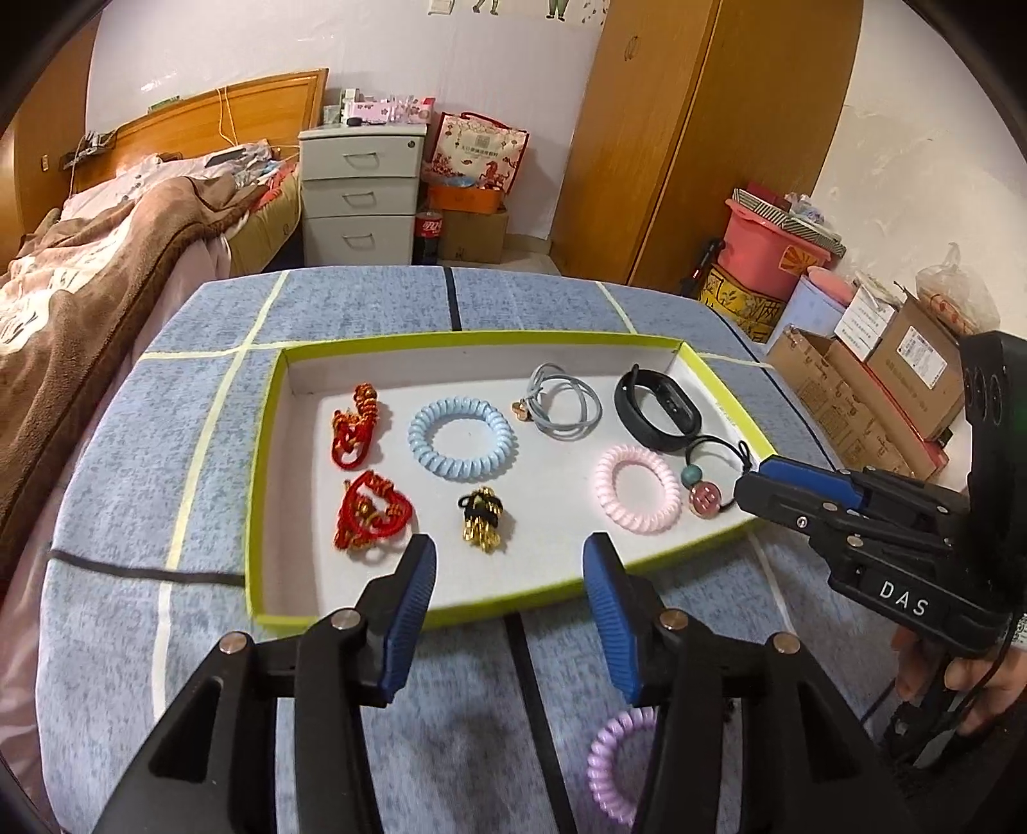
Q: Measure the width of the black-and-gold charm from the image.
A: 0.7 inches
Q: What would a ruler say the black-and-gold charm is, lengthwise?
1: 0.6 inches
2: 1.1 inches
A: 2: 1.1 inches
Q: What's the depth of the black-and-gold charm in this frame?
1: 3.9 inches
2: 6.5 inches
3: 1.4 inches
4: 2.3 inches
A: 2: 6.5 inches
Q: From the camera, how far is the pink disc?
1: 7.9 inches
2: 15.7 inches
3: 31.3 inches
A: 1: 7.9 inches
